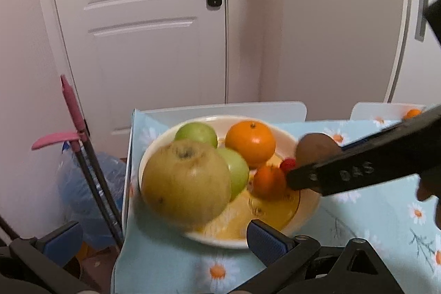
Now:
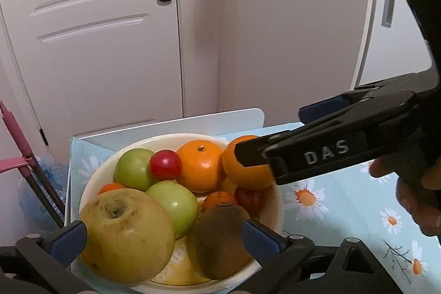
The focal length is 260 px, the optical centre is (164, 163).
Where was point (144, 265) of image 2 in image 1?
[206, 202]
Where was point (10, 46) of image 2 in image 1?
[61, 36]
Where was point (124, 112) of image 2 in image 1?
hidden
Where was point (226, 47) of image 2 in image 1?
[270, 56]
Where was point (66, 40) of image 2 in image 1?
[116, 35]
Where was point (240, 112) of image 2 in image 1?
[285, 104]
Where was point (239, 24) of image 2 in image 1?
[283, 33]
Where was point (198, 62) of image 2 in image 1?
[242, 68]
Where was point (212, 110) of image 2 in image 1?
hidden
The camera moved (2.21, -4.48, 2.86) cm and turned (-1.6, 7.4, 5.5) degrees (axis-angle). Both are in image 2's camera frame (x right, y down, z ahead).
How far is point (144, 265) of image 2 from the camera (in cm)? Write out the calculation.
Same point in image 1: (206, 202)
Lens distortion: too large to triangulate
Depth ~ 15.9 cm
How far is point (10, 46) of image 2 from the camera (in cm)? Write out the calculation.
Same point in image 1: (61, 36)
Lens distortion: too large to triangulate
Depth ~ 93.1 cm
